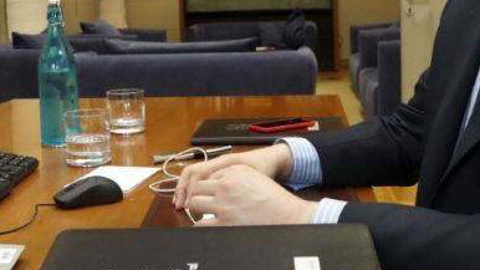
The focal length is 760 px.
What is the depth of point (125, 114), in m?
1.738
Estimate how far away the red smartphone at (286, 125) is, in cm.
161.6
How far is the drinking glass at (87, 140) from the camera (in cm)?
148.4
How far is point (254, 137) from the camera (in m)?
1.588
